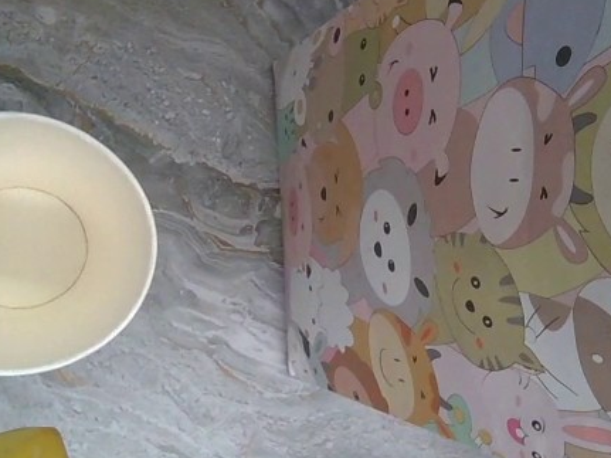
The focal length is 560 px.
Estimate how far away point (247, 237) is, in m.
0.360
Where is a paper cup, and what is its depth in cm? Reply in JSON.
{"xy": [16, 231], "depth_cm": 27.6}
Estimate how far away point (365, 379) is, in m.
0.284
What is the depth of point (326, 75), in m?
0.292
